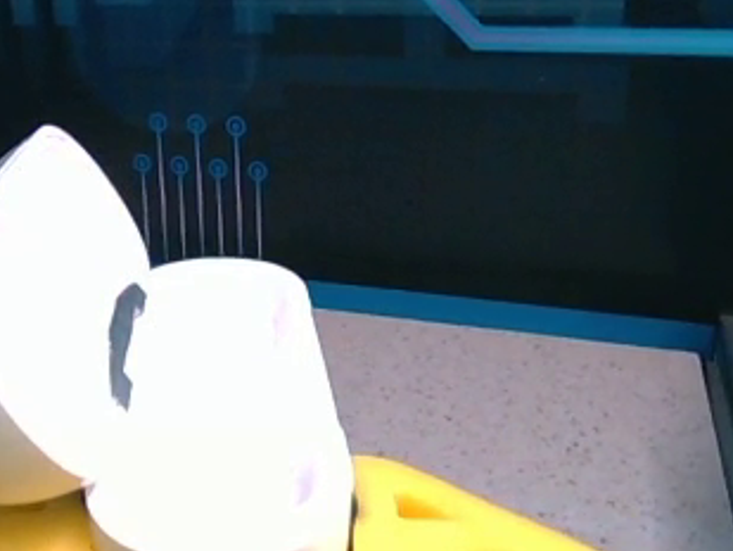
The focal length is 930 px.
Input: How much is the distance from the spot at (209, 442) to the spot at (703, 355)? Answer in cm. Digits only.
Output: 70.1
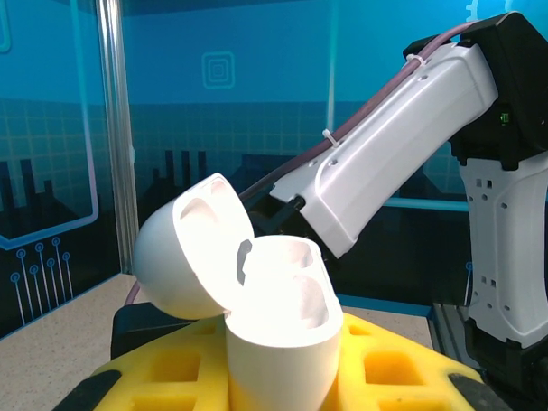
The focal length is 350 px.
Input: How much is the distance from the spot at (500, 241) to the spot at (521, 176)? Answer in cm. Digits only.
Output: 6.8
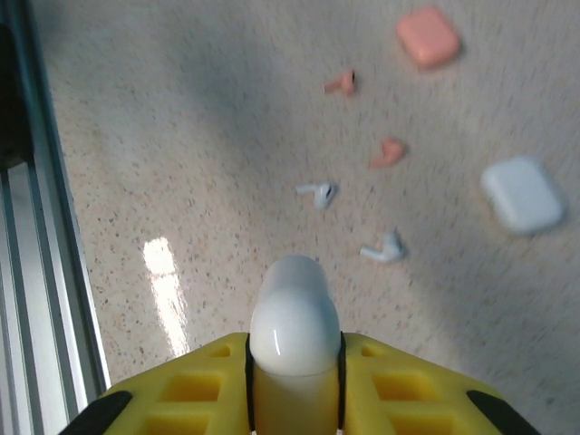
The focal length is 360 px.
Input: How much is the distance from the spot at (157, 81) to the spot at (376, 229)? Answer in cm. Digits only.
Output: 27.1
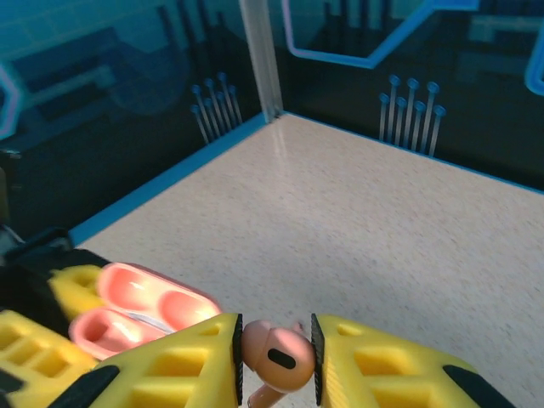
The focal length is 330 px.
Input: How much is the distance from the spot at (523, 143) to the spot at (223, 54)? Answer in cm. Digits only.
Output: 61.2
